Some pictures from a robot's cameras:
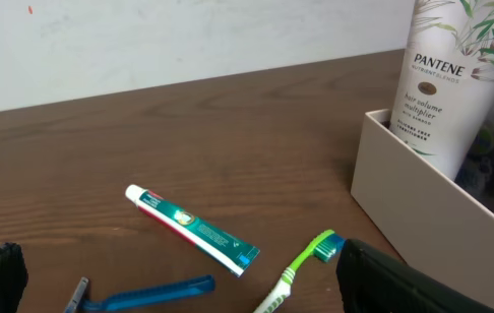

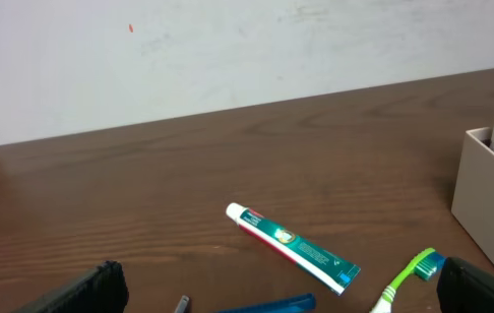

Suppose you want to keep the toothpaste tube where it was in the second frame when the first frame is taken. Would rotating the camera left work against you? no
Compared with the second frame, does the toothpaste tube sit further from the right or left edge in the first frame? right
